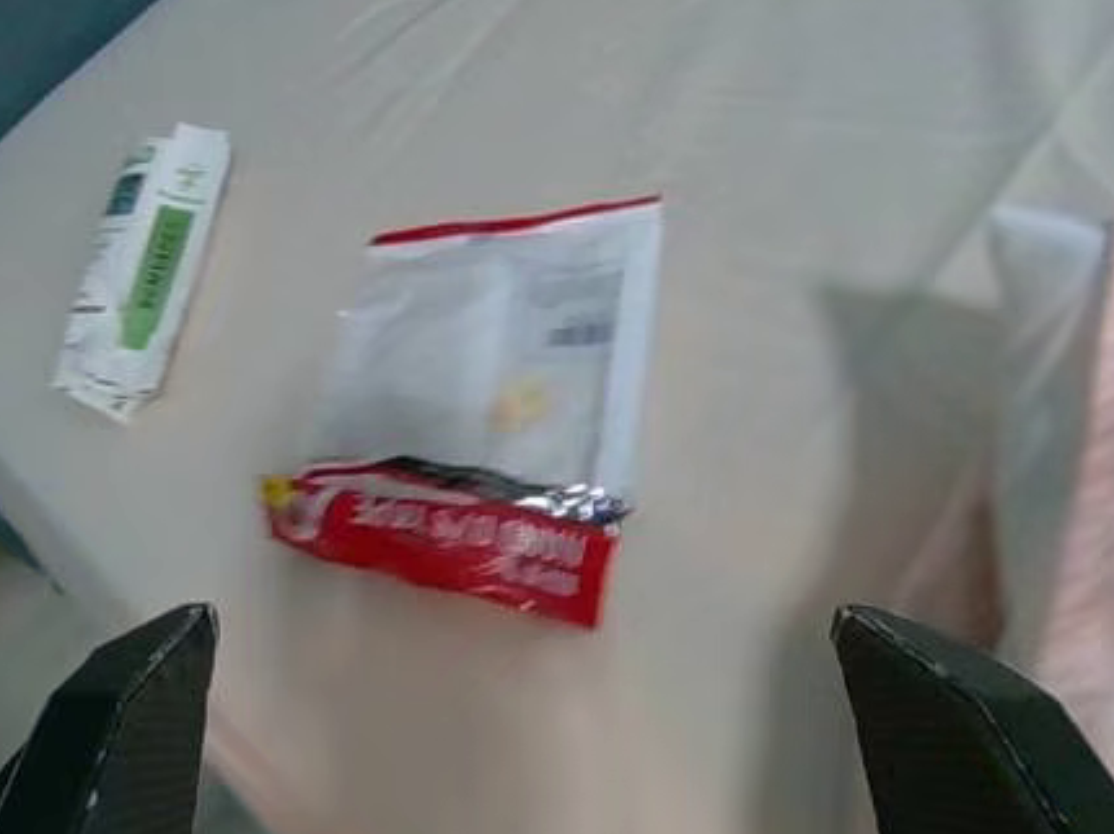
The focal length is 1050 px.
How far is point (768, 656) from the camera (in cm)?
33.1
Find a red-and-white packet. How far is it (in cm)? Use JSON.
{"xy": [470, 470], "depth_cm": 37.8}
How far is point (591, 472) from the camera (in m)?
0.374
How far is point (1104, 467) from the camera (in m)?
0.227
